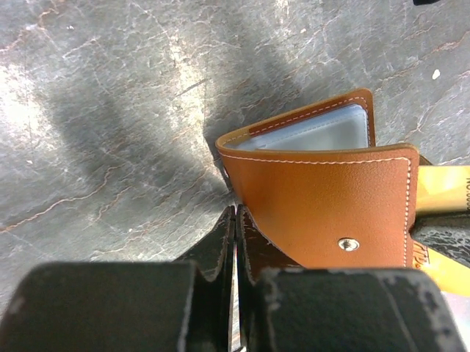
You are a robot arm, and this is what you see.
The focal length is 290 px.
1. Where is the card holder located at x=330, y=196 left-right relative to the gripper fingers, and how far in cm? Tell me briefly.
3.8 cm to the right, roughly.
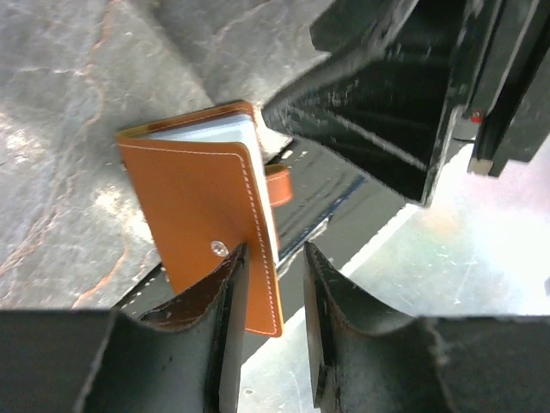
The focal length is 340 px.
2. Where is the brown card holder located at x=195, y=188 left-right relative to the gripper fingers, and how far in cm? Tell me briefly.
3.6 cm to the left, roughly.
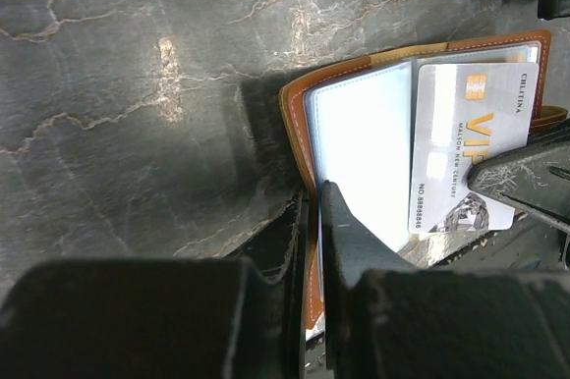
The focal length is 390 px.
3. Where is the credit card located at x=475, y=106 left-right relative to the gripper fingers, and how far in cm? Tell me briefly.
7.2 cm to the right, roughly.
